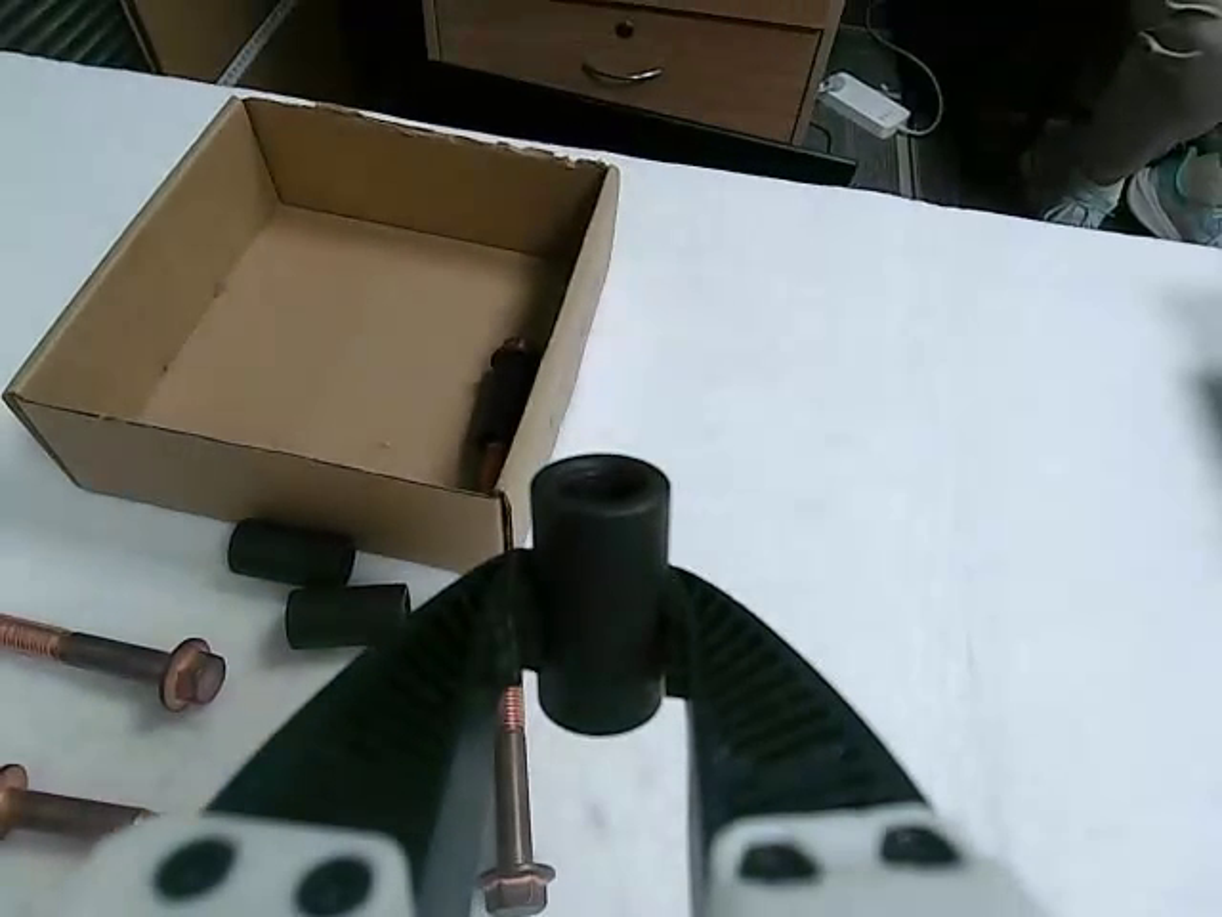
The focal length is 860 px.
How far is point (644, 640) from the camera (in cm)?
12.7
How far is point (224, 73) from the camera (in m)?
1.19
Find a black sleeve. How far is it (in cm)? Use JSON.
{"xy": [602, 583], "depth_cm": 11.9}
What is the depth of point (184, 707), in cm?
24.7
